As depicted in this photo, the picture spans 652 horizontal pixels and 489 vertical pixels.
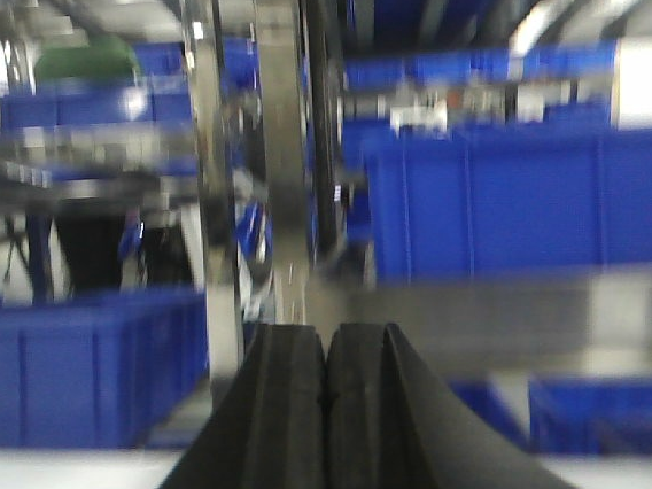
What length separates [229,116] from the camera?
70.5cm

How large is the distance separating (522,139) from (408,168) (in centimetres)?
12.3

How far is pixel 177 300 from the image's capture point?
95.0 cm

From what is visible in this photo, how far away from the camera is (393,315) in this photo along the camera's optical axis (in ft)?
1.99

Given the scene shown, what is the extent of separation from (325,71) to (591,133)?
81.2cm

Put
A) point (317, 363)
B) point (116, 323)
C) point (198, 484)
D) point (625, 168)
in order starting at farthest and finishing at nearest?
point (116, 323) → point (625, 168) → point (317, 363) → point (198, 484)

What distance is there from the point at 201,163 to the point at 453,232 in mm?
317

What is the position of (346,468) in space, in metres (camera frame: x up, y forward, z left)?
(-0.030, 0.077, -0.003)

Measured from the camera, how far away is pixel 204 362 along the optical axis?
1092mm

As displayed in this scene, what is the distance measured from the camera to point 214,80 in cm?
68.2

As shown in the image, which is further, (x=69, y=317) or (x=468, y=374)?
(x=69, y=317)

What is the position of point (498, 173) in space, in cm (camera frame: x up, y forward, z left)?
(7.5, 60.4, -18.4)

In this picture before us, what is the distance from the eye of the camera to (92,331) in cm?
74.7

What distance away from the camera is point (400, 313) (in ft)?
2.00

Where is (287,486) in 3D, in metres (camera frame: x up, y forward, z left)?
(-0.029, 0.071, 0.005)

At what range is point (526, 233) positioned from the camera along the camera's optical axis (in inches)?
23.87

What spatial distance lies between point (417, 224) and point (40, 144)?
1.606 ft

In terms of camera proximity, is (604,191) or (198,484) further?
(604,191)

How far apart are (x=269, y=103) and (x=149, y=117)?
0.49 meters

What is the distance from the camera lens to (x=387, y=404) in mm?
89

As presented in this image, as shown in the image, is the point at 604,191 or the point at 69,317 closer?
the point at 604,191

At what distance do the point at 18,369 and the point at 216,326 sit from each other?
265mm

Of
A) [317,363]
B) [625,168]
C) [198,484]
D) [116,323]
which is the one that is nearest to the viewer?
[198,484]
